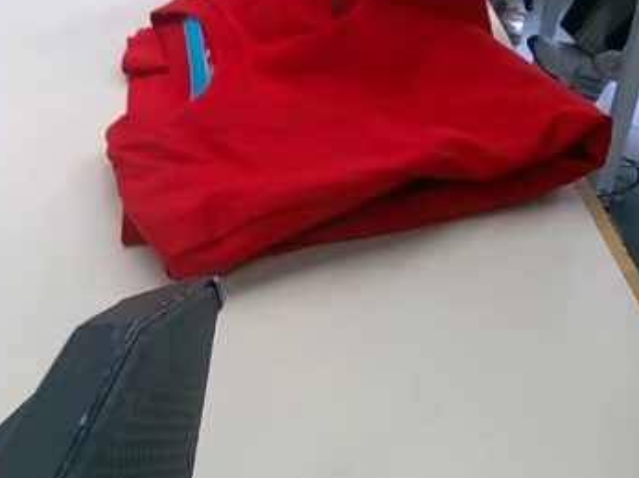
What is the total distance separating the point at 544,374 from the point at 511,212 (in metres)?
0.091

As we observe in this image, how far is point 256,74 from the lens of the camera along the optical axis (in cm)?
39.0

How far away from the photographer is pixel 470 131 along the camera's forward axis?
327 millimetres

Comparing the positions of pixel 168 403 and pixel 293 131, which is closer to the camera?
pixel 168 403

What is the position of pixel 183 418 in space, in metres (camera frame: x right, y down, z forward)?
(-0.016, 0.021, 0.086)

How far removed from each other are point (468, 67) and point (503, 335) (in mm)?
175

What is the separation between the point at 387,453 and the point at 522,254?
0.365ft

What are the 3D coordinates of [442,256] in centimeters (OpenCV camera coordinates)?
(4.9, 0.7, 28.7)

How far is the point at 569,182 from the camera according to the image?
31.8 cm

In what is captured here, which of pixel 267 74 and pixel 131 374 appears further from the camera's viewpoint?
pixel 267 74

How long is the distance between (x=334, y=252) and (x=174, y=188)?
70 mm

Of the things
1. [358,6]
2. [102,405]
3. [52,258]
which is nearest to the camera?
[102,405]

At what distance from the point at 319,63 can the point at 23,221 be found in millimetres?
171

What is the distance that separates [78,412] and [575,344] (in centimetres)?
21.5

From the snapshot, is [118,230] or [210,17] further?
[210,17]

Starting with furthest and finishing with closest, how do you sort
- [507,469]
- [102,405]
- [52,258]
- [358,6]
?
1. [358,6]
2. [52,258]
3. [507,469]
4. [102,405]

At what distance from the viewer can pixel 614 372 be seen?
0.238 meters

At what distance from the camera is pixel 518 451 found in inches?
8.41

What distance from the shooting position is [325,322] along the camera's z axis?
259mm

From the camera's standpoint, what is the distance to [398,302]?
0.873 feet

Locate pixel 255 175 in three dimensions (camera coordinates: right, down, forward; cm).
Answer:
(-2.6, -2.6, 30.6)

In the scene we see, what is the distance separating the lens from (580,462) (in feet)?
0.690

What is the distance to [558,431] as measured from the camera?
219mm
